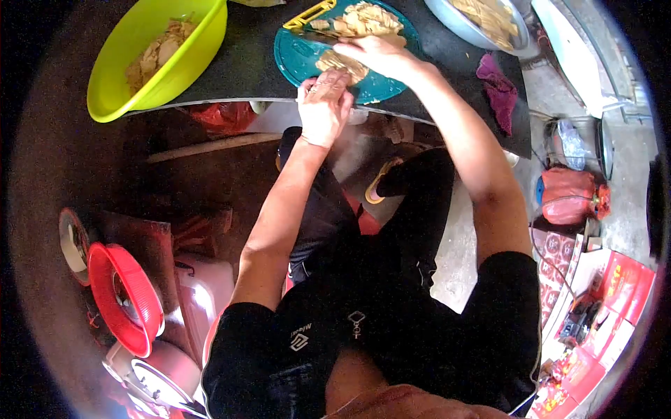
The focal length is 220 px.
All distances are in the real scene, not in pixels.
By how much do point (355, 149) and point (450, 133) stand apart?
0.78m

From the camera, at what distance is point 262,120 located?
72.7 cm

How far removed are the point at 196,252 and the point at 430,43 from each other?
106.6 cm

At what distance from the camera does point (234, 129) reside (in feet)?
2.31

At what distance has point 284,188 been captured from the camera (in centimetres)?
34.2

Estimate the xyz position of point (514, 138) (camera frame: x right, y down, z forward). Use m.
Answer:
(0.434, -0.168, 0.364)

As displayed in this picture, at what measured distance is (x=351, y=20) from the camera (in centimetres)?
30.4

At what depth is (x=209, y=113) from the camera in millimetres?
559

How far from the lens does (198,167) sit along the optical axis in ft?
2.52

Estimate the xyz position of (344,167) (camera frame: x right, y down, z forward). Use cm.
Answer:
(4.3, -19.2, 100.9)

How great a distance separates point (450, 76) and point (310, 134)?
330mm

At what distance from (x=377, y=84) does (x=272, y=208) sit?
0.945 ft

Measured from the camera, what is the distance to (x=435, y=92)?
0.23m

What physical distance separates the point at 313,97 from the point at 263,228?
0.23 m

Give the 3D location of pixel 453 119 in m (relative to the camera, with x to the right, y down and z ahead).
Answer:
(0.151, -0.113, 0.229)

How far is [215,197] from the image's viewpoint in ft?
2.74

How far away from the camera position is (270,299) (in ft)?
0.88
